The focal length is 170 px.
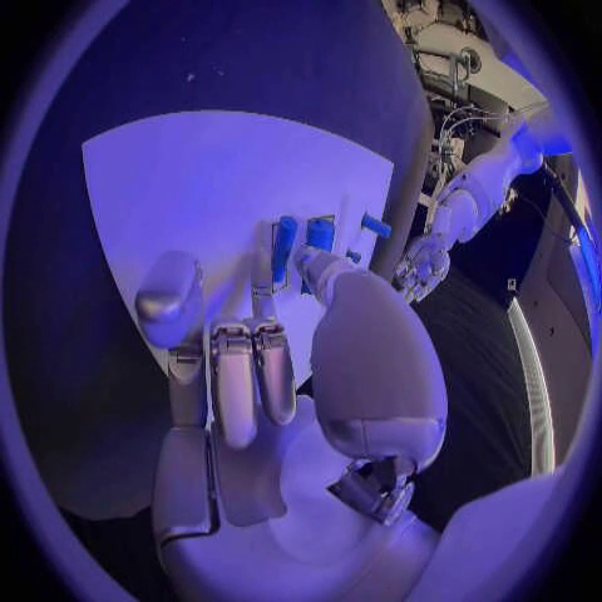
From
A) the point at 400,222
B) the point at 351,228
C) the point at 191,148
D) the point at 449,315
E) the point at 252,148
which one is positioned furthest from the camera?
the point at 449,315

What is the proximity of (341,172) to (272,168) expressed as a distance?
98 mm

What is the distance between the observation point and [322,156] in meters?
0.148

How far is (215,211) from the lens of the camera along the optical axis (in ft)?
0.344

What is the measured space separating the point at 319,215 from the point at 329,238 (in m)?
0.035

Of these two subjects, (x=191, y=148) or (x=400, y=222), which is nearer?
(x=191, y=148)

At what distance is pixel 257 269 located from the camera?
0.154 metres

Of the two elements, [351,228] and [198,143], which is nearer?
[198,143]

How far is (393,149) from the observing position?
243mm

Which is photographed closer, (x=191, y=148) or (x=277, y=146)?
(x=191, y=148)

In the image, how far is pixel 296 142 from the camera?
0.123 m

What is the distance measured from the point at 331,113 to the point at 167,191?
0.159 m

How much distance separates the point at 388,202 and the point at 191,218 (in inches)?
14.39

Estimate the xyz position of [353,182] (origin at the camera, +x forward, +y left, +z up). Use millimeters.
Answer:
(198, -73, 124)

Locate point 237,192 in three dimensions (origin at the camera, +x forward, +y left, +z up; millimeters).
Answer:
(111, 43, 63)

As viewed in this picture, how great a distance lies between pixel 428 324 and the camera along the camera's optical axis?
1163 millimetres

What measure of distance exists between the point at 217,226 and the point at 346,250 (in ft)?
0.646

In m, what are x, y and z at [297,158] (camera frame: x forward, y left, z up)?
(0.131, 0.000, 0.100)

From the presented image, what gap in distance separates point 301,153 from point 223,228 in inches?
3.42

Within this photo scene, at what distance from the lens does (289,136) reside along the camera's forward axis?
0.116 m

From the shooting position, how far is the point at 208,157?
86 mm

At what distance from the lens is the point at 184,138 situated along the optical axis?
70mm

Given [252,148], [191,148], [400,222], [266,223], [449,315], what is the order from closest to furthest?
1. [191,148]
2. [252,148]
3. [266,223]
4. [400,222]
5. [449,315]
